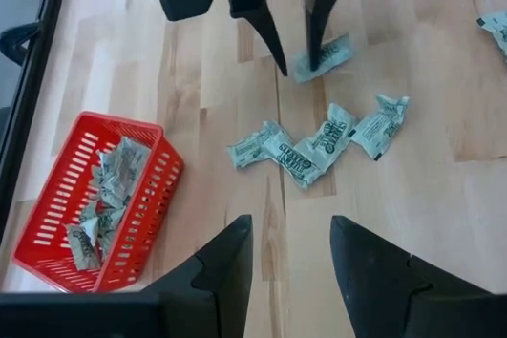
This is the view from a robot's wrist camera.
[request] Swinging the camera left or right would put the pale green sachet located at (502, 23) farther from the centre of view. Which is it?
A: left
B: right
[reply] A
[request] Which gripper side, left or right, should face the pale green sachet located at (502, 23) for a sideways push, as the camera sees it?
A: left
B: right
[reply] B
